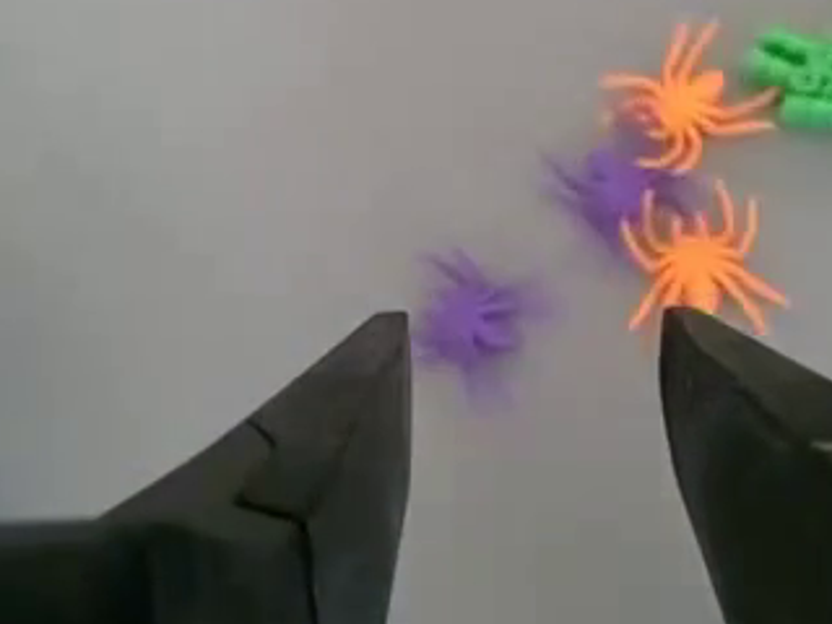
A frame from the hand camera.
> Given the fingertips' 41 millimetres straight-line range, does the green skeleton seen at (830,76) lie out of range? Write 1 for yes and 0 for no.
1
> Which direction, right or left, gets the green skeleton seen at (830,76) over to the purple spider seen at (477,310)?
left
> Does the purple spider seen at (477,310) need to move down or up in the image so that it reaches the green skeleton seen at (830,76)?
up
